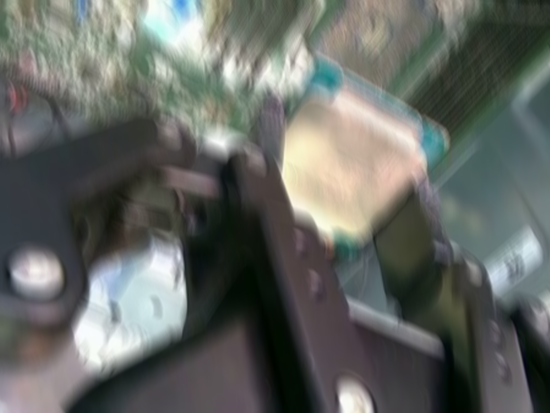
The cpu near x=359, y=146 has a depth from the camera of 5 inches.
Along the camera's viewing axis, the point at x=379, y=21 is 11 inches out.
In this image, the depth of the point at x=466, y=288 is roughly 4 inches.
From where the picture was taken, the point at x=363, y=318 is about 4 inches away.
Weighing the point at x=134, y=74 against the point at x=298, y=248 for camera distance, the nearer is the point at x=298, y=248.
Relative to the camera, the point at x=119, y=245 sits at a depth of 4 inches.
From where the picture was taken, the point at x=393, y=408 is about 3 inches away.
